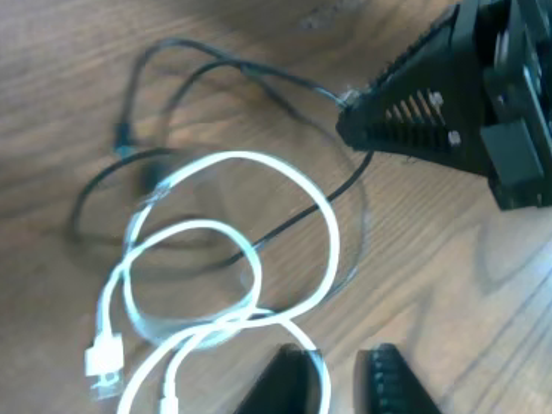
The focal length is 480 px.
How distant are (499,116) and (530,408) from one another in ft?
0.913

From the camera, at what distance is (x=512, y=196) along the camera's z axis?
0.172 metres

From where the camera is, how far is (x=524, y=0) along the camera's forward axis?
14.9 cm

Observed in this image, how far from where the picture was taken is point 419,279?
344 mm

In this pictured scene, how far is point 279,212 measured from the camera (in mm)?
329

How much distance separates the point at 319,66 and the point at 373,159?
0.089 m

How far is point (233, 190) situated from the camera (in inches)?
12.76

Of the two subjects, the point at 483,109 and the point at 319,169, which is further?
the point at 319,169

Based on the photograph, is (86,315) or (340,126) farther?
(86,315)

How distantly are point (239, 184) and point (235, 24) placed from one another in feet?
0.447

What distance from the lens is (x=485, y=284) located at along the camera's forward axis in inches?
14.29

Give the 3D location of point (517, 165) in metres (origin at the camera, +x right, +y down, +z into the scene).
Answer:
(0.086, -0.015, 0.162)

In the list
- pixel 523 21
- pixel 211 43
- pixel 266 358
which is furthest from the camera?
pixel 211 43

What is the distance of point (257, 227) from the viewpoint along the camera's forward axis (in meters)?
0.319

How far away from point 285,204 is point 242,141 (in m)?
0.053

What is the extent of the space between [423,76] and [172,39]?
8.88 inches

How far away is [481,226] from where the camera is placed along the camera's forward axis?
0.384 meters

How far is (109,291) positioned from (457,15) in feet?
0.734

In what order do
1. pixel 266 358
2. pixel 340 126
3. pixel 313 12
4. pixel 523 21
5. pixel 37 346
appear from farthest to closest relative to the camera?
1. pixel 313 12
2. pixel 266 358
3. pixel 37 346
4. pixel 340 126
5. pixel 523 21

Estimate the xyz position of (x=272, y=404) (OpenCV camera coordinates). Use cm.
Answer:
(0.0, 2.8, 7.0)

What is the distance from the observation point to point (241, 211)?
1.051 ft

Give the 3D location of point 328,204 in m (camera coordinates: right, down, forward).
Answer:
(0.039, -0.002, 0.344)

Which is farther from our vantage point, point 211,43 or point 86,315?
point 211,43
